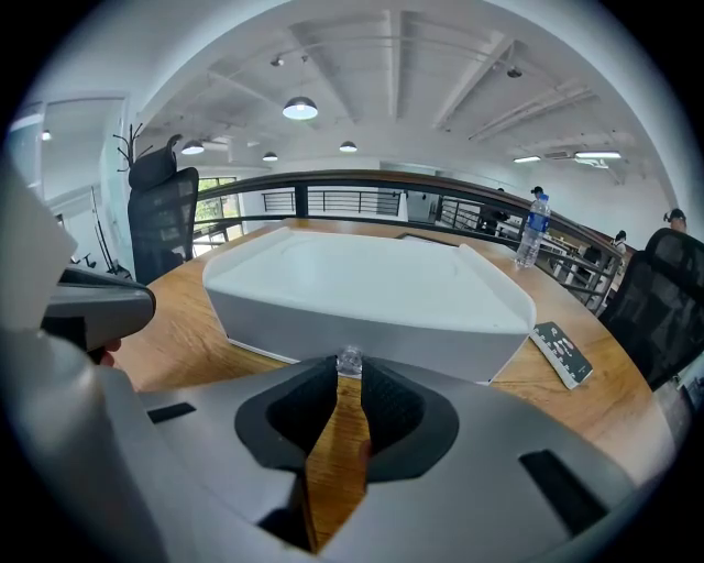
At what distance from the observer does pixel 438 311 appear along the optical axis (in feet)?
0.30

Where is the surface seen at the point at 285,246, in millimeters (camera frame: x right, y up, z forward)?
(-74, 34, 171)

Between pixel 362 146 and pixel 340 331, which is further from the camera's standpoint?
pixel 362 146

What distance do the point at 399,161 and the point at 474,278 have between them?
6.00 m

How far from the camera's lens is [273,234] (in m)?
0.18

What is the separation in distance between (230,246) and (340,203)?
5.80 meters

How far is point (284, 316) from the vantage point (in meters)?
0.10

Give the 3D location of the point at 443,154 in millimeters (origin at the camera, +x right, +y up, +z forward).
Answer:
(2857, 3897, 4131)

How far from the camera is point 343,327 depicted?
0.11m

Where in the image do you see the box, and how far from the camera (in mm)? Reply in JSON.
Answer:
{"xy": [363, 291], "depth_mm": 120}

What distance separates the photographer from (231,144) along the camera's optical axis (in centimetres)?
323.0

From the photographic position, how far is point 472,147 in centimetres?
371.8

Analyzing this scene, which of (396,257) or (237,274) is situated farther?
(396,257)

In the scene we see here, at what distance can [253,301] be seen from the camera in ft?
0.33

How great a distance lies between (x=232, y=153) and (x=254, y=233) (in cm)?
548.2

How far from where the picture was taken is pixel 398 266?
0.470ft

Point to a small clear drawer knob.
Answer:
[349, 361]

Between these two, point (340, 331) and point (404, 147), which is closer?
point (340, 331)

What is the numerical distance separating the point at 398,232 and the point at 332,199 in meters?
5.77
